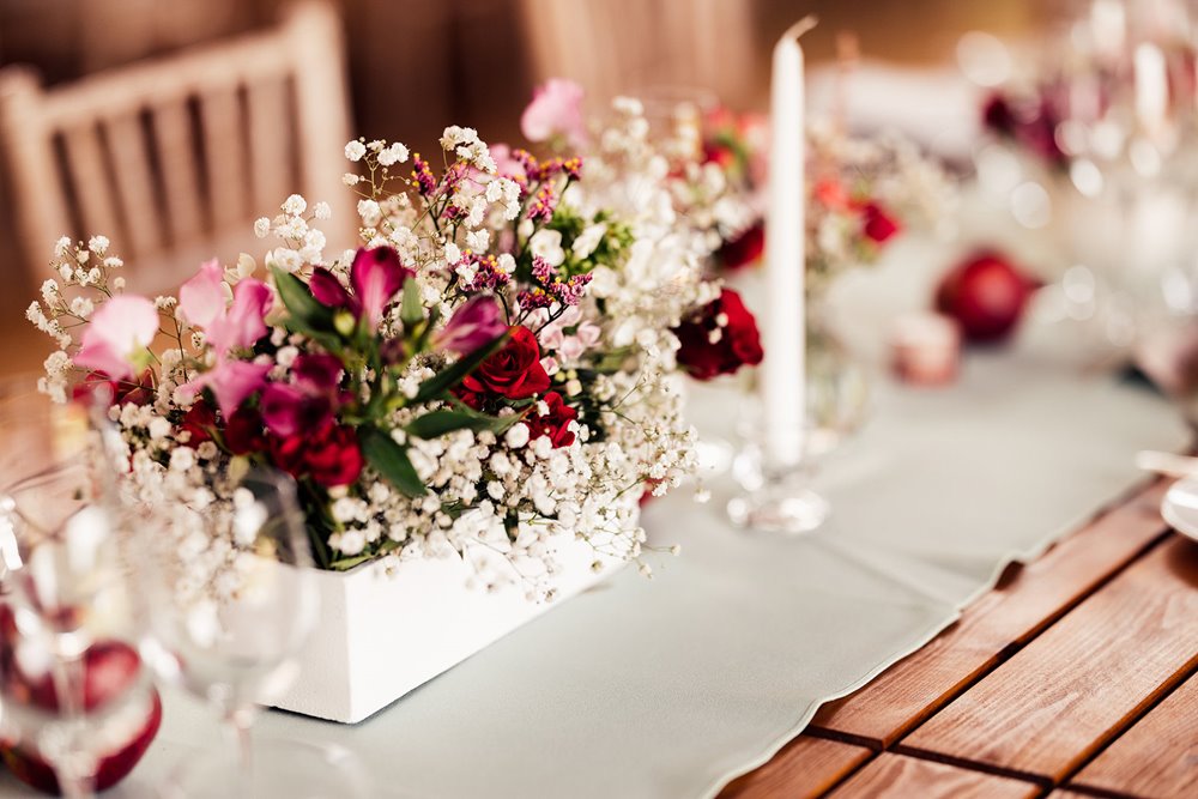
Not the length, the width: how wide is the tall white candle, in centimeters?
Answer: approximately 2.0 centimeters
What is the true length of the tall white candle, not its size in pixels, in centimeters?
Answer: approximately 24.6 centimeters
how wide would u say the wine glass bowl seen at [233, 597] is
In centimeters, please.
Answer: approximately 6.9 centimeters
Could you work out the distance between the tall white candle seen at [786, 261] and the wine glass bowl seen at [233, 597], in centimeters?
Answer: approximately 44.5 centimeters
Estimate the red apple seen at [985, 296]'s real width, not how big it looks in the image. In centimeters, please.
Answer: approximately 7.5 centimeters
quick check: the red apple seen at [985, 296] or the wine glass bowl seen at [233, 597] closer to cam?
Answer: the wine glass bowl
